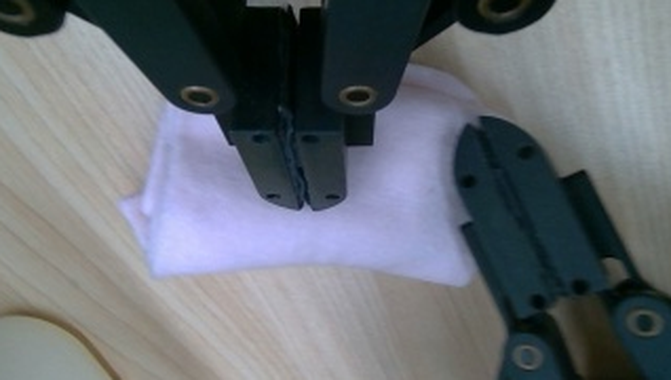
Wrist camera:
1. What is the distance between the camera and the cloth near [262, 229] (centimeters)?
The cloth near [262, 229] has a depth from the camera of 9.8 cm.
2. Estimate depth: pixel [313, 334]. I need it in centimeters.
The distance from the camera to pixel [313, 334] is 16.4 cm.
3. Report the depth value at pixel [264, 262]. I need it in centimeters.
The distance from the camera to pixel [264, 262] comes out to 10.2 cm.
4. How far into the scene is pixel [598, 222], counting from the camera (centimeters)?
The photo places pixel [598, 222] at a depth of 8.8 cm.
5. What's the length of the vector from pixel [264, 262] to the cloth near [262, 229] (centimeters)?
The actual distance between pixel [264, 262] and the cloth near [262, 229] is close to 0.9 cm.
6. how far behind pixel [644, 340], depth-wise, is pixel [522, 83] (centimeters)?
The additional distance from the camera to pixel [522, 83], beyond pixel [644, 340], is 3.5 cm.
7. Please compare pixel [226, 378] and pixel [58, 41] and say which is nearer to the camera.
Of pixel [226, 378] and pixel [58, 41], the lower depth value goes to pixel [58, 41].
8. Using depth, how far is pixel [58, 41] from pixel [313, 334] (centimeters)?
The actual distance between pixel [58, 41] and pixel [313, 334] is close to 12.0 cm.
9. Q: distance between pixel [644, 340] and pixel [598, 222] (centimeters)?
Straight-line distance, pixel [644, 340] to pixel [598, 222]: 2.3 cm.
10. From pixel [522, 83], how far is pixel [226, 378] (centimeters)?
Measured point to point, pixel [522, 83] and pixel [226, 378] are 15.3 cm apart.
